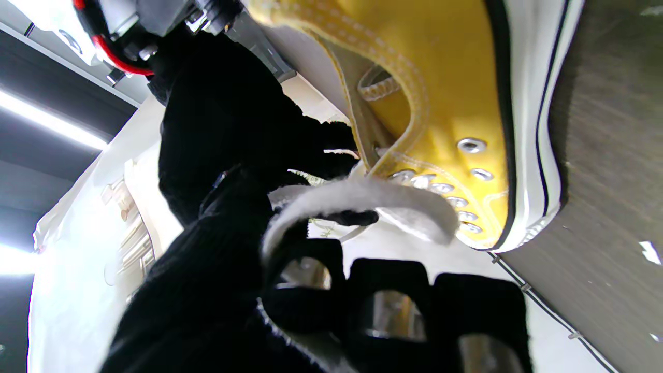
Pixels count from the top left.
Give me the depth of the point at 81,345. I need it in cm. Just the number.
66.2
I'd like the distance from the camera to the point at 109,264. I need it in cm. Just the number.
72.2
What's the z-distance of the point at 621,81 from the camera? I need it in cm. Just the number.
8.2
